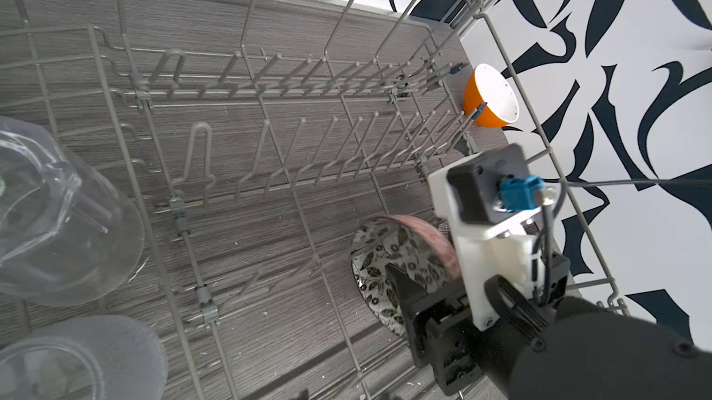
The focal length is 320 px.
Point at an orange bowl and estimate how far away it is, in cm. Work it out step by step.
Position in the image: (489, 89)
Endpoints: (491, 66), (491, 127)
Apparent size = 127 - 66 = 61 px
Physical size ≈ 11.6 cm
Depth = focal length · physical size / apparent size = 320 · 11.6 / 61 = 60.9 cm
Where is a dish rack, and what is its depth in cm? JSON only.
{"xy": [219, 124], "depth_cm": 34.2}
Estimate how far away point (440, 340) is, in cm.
19.1
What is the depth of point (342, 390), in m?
0.317
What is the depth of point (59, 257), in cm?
15.6
